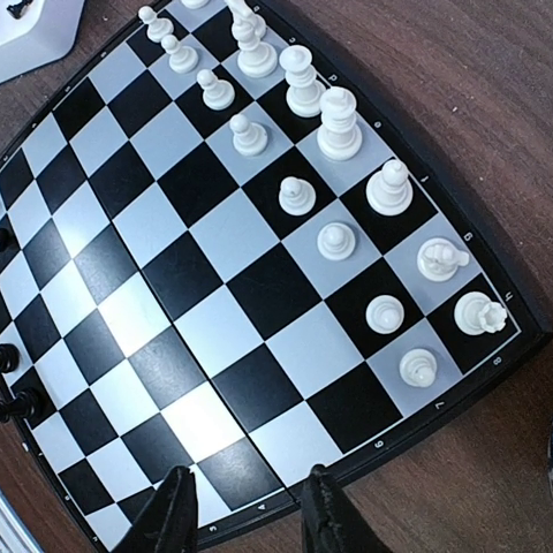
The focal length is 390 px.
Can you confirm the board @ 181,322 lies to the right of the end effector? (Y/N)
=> N
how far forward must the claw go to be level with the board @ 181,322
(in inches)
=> Looks like 3.7in.
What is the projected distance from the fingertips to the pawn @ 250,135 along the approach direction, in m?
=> Close to 0.112m.
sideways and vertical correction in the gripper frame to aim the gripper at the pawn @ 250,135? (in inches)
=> It's 0.1in to the right and 3.0in up.
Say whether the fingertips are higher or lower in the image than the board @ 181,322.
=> The fingertips are lower in the image.
